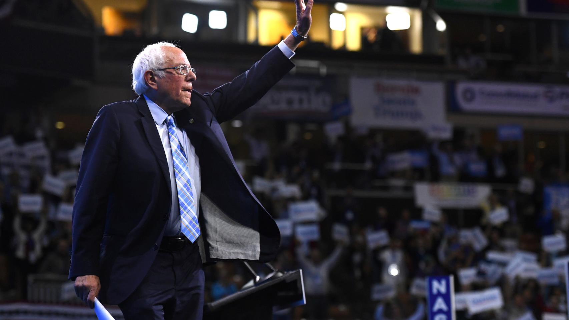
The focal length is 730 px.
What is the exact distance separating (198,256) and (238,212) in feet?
0.85

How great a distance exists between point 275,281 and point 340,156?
12.3 meters

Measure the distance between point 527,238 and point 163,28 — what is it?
10109mm

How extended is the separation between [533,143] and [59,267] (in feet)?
49.6

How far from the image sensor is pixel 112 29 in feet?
57.9

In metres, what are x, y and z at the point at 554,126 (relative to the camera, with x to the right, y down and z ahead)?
(7.81, -0.98, 21.09)

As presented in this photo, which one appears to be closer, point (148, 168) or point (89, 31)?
point (148, 168)

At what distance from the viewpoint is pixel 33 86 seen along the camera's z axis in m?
15.2

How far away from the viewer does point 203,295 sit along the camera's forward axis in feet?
10.2

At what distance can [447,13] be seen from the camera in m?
21.0

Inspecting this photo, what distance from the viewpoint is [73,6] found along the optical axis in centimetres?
1469

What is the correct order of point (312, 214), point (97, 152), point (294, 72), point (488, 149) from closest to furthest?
point (97, 152) < point (312, 214) < point (294, 72) < point (488, 149)

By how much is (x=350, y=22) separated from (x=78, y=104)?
767 centimetres

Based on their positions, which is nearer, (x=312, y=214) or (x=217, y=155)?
(x=217, y=155)

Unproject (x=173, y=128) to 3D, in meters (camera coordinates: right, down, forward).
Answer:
(-0.48, -0.14, 3.19)

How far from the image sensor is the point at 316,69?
19188mm

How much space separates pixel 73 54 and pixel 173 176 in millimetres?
12720

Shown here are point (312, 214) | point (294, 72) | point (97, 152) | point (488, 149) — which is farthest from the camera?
point (488, 149)

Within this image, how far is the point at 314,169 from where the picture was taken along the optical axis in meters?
15.6

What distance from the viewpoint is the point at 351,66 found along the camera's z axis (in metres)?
19.5

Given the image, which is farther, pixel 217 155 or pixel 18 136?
pixel 18 136

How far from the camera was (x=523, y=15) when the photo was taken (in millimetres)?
20516

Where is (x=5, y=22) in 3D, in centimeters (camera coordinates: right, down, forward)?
(-514, -252, 1343)
